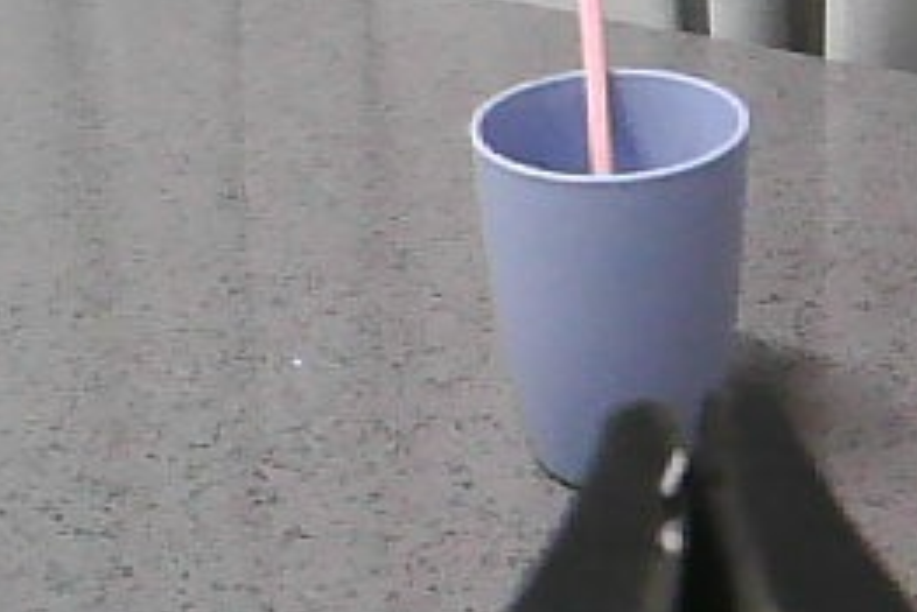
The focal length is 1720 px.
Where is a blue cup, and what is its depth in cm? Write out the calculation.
Position in the image: (610, 267)
Edges: (496, 283), (737, 269)
Apparent span = sqrt((737 - 496)**2 + (283 - 269)**2) = 241 px
Real span ~ 6.6 cm
Depth = focal length * real span / apparent span = 1720 * 6.6 / 241 = 47.1 cm
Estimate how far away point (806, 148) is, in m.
0.71
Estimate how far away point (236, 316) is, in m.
0.59
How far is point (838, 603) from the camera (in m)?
0.08
